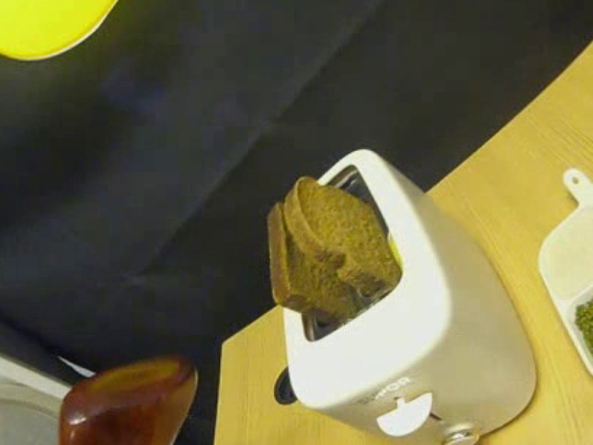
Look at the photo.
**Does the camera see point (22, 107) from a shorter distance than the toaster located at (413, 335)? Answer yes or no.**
no

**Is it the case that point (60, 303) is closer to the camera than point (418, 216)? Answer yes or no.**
no

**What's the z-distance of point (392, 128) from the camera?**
640 mm

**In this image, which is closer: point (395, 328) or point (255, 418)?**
point (395, 328)

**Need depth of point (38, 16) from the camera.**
465 mm

